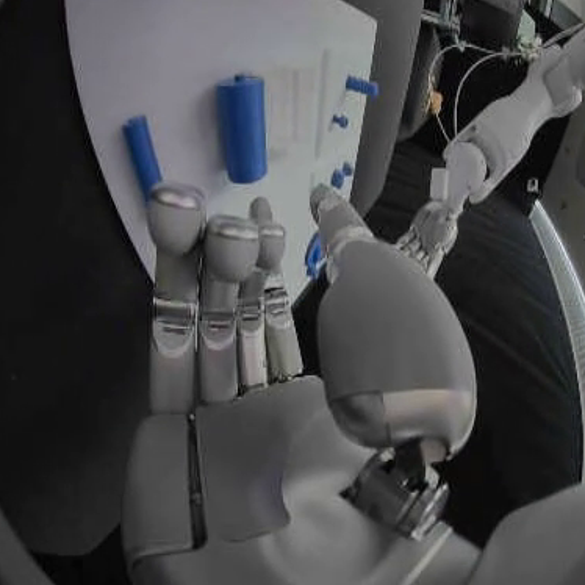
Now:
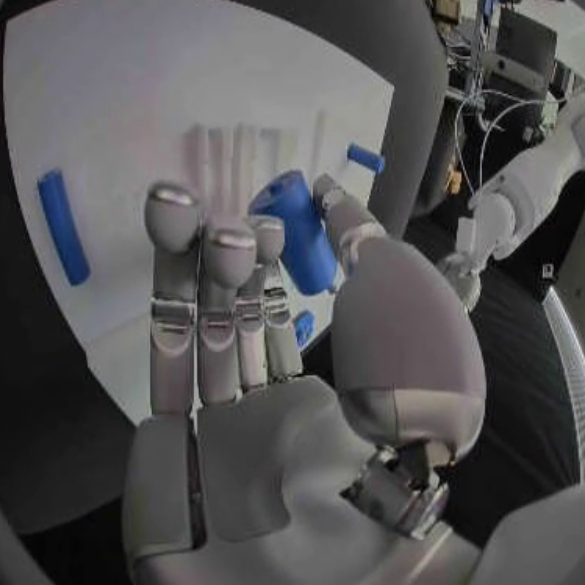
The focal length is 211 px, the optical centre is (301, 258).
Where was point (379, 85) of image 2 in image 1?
[364, 22]
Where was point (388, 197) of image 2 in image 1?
[377, 122]
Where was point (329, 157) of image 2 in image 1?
[332, 88]
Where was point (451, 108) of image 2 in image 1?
[427, 30]
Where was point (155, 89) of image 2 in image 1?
[208, 43]
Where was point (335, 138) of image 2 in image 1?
[335, 72]
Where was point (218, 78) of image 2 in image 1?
[252, 32]
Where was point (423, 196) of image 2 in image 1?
[405, 121]
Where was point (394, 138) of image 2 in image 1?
[379, 67]
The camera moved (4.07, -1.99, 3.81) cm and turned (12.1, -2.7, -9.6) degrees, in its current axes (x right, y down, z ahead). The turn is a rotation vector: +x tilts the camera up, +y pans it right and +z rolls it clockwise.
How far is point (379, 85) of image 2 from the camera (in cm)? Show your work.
Same point in image 1: (364, 22)
Lens distortion: too large to triangulate
Estimated depth ≈ 21.7 cm
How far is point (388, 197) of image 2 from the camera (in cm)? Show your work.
Same point in image 1: (377, 122)
Lens distortion: too large to triangulate
Estimated depth ≈ 41.5 cm
